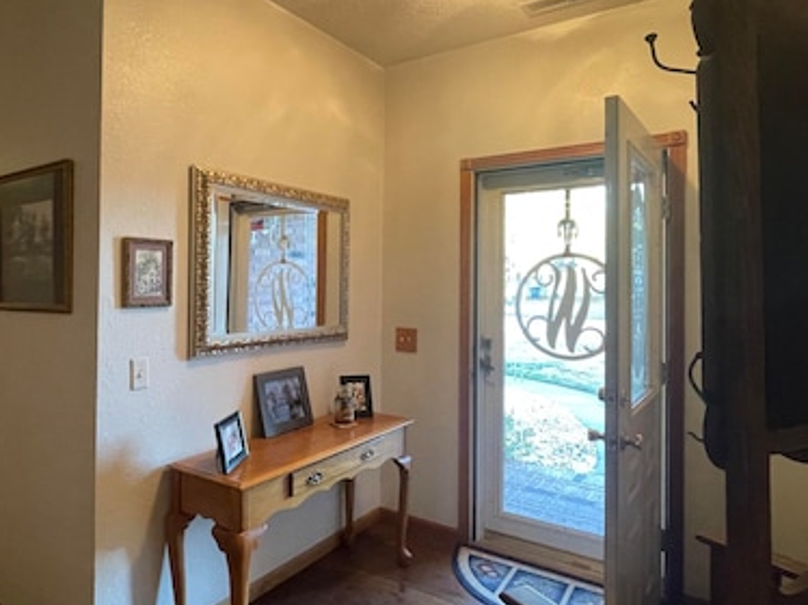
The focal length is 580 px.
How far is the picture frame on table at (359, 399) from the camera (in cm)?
285.0
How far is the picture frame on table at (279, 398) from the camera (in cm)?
259.1
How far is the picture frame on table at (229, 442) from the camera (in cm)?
207.8
